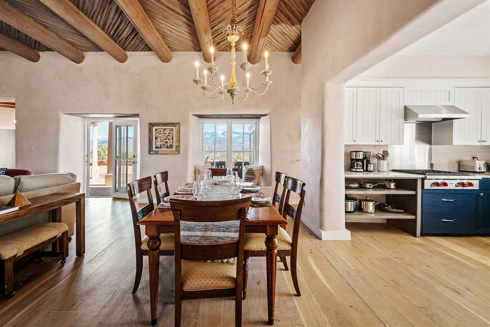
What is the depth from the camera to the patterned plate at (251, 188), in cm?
238.1
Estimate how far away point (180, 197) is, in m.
1.98
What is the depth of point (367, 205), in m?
3.29
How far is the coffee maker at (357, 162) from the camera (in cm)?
354.5
